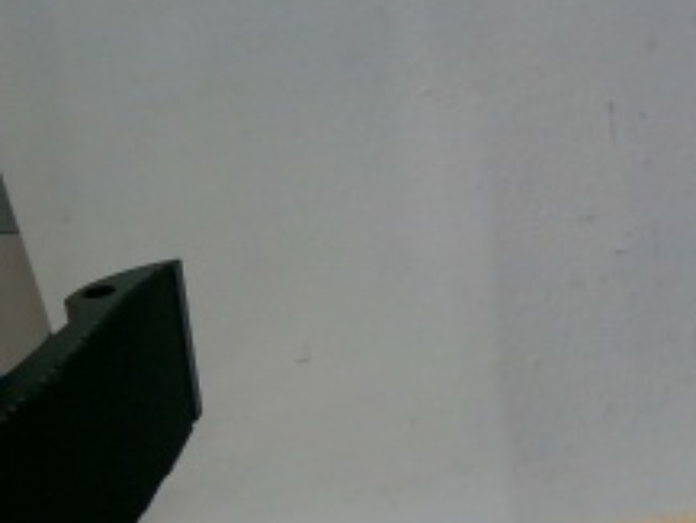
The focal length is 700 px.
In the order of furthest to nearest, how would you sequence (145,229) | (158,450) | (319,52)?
1. (145,229)
2. (319,52)
3. (158,450)

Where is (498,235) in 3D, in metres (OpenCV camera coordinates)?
(0.061, -0.010, 0.276)

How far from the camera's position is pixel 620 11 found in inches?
9.73

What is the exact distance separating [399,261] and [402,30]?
90 mm

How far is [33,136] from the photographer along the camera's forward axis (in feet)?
0.94

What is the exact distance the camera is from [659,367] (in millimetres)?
284

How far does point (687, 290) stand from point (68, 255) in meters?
0.25

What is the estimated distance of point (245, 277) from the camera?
292mm

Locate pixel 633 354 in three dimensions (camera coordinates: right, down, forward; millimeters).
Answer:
(121, 40, 284)

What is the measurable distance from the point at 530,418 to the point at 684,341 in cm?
7.4

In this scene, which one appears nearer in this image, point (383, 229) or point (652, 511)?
point (383, 229)

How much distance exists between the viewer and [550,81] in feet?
0.84

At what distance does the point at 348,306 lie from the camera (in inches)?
11.46

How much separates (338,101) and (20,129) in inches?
4.81

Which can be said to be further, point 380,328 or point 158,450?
point 380,328

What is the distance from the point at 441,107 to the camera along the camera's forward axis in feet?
0.87

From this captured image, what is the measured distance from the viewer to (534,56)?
0.26 m

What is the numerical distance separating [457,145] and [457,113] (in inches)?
0.49

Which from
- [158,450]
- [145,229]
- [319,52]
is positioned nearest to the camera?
[158,450]

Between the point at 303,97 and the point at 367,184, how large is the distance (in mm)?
41

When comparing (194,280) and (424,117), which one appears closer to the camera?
(424,117)

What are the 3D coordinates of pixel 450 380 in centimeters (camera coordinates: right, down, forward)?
(4.4, 5.0, 29.6)

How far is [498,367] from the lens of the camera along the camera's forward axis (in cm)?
29.2
